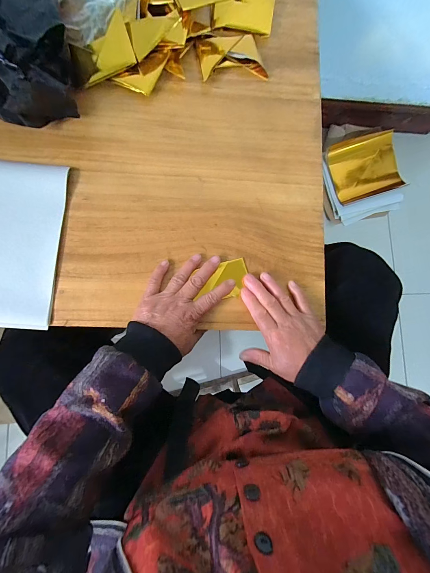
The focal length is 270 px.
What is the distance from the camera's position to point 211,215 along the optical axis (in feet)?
1.25

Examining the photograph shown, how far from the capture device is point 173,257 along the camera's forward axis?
0.37m

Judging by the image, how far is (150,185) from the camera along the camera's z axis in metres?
0.38

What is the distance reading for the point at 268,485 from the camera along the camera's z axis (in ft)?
0.68

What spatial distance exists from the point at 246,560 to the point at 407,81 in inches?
43.40

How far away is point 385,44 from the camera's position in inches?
26.89

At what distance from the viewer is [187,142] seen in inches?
15.28

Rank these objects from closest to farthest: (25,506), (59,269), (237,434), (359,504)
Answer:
(359,504), (25,506), (237,434), (59,269)

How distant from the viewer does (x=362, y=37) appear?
2.212 ft

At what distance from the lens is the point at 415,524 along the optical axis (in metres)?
0.17

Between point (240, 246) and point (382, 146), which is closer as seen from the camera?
point (240, 246)

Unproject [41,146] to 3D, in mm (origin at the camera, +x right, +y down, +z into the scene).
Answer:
(-243, -195, 374)

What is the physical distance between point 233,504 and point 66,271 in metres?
0.32

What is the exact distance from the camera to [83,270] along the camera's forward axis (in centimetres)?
35.8

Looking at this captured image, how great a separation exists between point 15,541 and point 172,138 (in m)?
0.45

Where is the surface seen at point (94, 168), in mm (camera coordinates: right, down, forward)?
(-170, -166, 377)

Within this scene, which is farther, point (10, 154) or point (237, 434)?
point (10, 154)

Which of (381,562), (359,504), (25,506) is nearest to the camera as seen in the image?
(381,562)

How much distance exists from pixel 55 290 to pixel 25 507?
0.23 meters

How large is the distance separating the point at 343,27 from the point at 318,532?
977 mm

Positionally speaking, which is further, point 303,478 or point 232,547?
point 303,478

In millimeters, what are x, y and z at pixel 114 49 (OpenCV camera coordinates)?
(-143, -336, 379)

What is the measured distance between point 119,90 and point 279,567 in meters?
0.54
